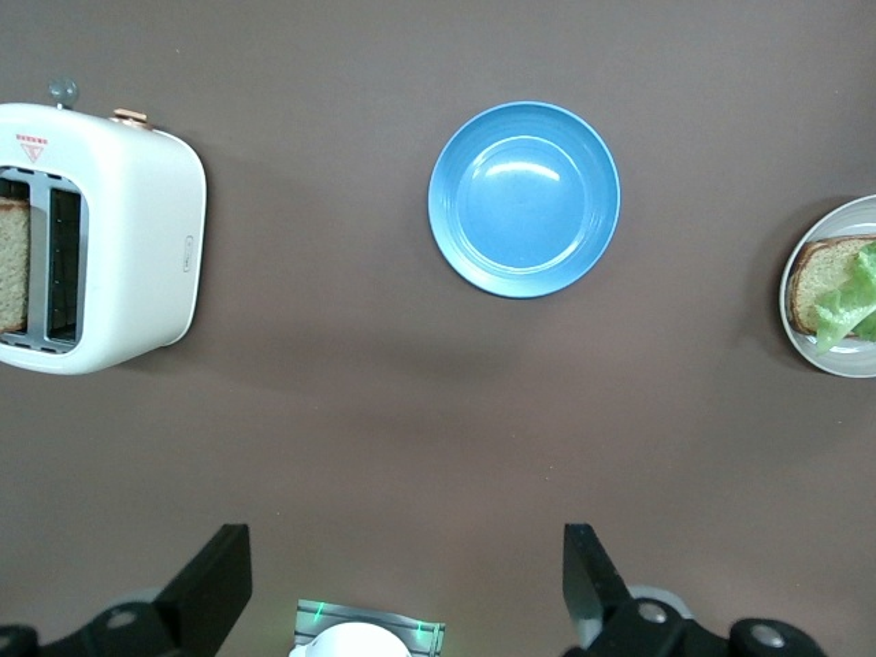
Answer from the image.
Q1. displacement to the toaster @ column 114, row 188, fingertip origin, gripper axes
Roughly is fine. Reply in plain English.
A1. 26 cm left, 16 cm up and 28 cm forward from the fingertips.

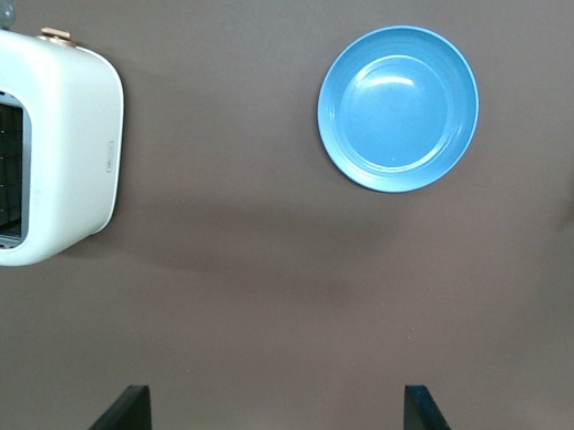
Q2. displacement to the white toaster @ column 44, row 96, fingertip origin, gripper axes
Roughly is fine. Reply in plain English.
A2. 23 cm left, 16 cm up and 24 cm forward from the fingertips.

